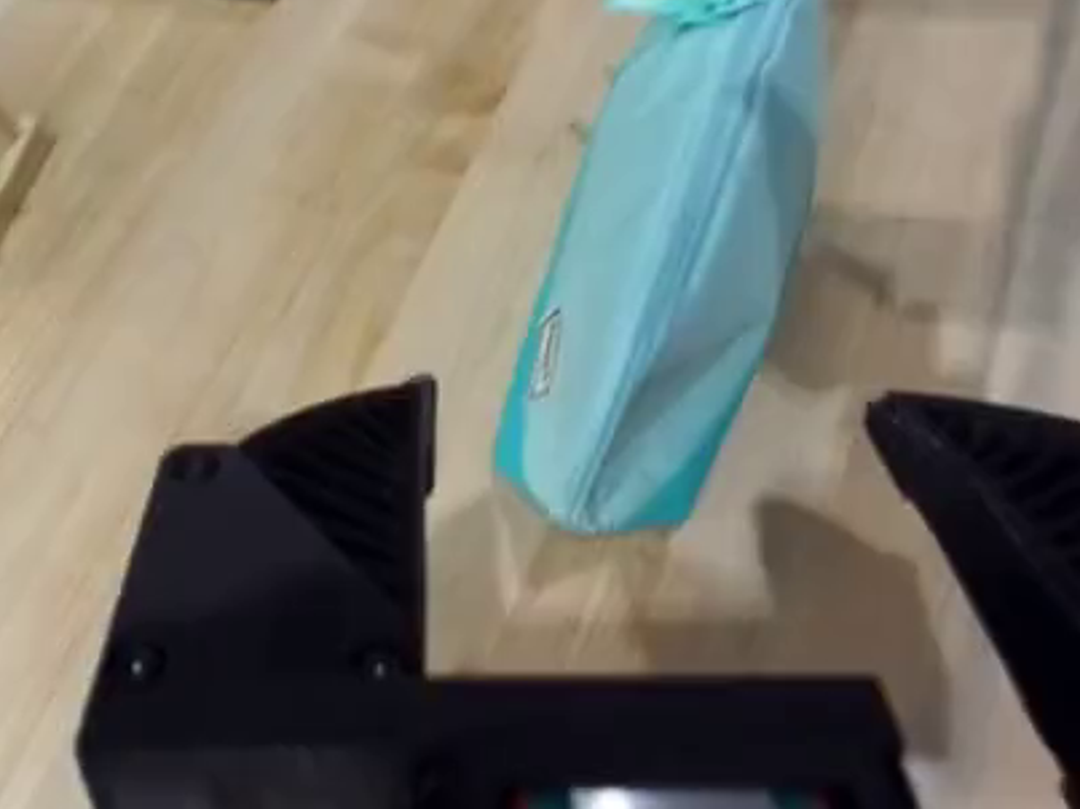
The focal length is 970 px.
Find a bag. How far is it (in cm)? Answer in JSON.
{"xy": [690, 204], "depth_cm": 32.0}
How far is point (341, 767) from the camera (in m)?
0.102
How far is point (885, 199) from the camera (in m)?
0.410
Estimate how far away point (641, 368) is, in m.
0.307
